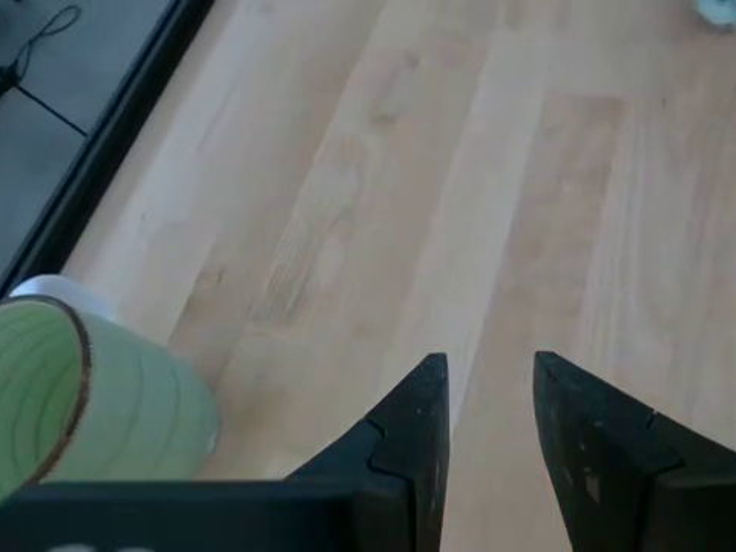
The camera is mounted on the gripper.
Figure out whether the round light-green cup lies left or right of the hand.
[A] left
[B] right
A

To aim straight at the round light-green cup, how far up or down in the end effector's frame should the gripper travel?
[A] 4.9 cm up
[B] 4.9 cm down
B

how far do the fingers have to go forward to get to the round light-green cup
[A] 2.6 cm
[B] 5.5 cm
B

